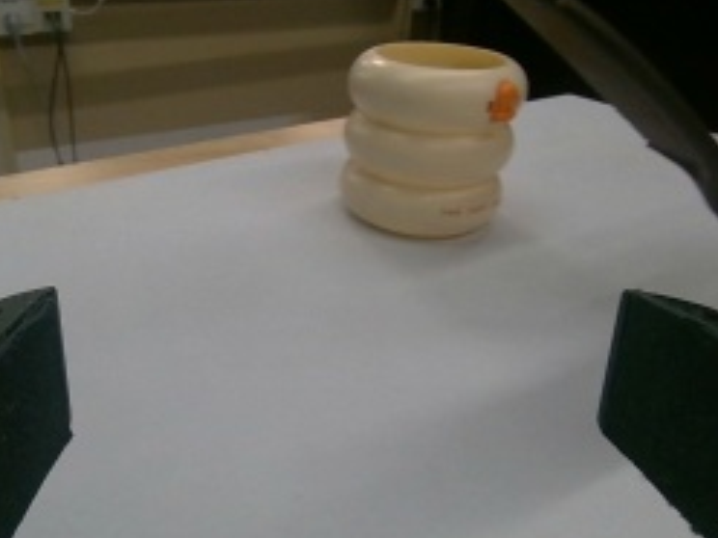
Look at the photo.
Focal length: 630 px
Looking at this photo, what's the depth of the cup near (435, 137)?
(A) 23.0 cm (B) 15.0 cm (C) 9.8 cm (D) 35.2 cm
D
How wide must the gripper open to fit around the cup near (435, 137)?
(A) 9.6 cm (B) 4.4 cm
A
